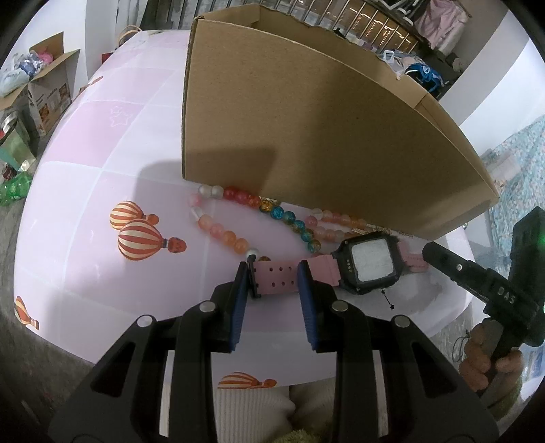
The distance between the lens and point column 129, row 133 is 5.6 inches.
Point column 401, row 208 has a depth from the camera of 6.3 inches.
Looking at point column 346, row 305 and point column 147, row 164, what sits nearer the lens is point column 346, row 305.
